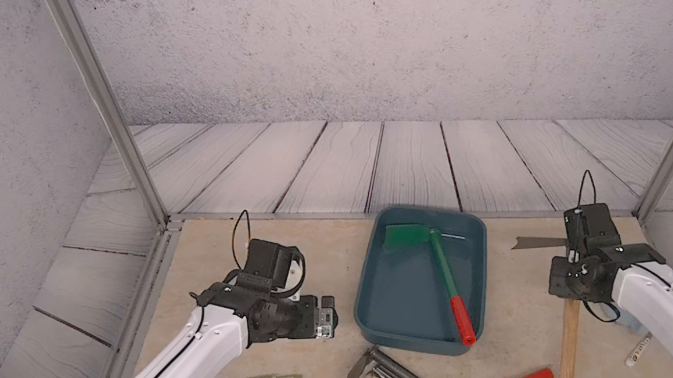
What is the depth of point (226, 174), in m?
1.184
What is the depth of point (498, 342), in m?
1.010
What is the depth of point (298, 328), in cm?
78.2
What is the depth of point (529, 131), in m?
1.104
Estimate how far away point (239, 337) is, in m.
0.593
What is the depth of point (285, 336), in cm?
78.9
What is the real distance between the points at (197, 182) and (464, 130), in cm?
62.8
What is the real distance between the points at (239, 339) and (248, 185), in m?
0.687
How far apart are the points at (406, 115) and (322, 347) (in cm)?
50.9
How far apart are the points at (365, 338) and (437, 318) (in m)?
0.190
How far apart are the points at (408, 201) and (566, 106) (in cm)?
41.0
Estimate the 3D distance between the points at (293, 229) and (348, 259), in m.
0.172
